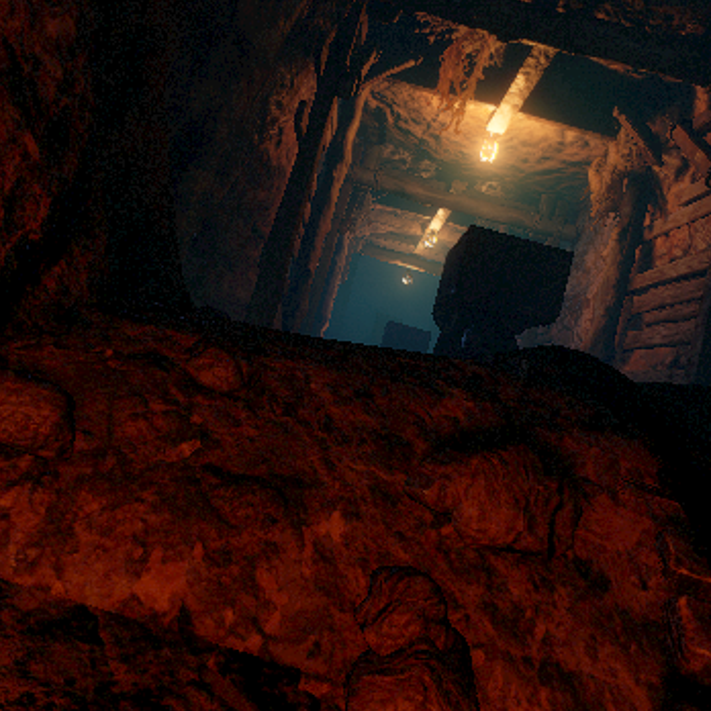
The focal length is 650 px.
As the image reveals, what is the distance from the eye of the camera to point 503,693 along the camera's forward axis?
1.46 metres

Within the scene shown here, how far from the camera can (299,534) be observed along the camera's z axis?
5.05 feet

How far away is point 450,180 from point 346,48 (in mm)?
7528

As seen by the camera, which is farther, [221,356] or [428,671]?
[221,356]

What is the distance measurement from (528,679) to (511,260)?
17.1 feet

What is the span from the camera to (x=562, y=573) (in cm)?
159

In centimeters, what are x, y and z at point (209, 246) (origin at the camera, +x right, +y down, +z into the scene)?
(-153, -116, 670)

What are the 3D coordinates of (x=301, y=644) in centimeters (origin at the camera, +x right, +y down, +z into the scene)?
(-12, 61, 146)

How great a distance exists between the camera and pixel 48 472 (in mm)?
1526

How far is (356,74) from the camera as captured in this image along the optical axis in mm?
6485

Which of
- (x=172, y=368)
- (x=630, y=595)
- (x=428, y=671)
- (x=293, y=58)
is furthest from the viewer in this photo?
(x=293, y=58)

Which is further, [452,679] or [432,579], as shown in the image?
[432,579]

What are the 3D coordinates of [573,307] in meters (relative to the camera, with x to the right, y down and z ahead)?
(3.95, -0.92, 12.00)

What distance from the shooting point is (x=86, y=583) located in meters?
1.45

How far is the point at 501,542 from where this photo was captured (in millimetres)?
1495

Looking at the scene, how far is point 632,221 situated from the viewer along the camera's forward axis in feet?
29.3

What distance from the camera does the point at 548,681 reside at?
1.48 m

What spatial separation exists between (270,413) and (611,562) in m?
0.90

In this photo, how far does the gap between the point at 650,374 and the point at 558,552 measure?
22.4 feet

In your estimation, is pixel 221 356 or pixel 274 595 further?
pixel 221 356

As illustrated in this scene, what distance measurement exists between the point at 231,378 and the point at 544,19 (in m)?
5.88

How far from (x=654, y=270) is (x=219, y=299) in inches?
213

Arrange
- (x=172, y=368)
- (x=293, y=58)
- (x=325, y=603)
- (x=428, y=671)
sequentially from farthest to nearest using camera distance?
(x=293, y=58)
(x=172, y=368)
(x=325, y=603)
(x=428, y=671)
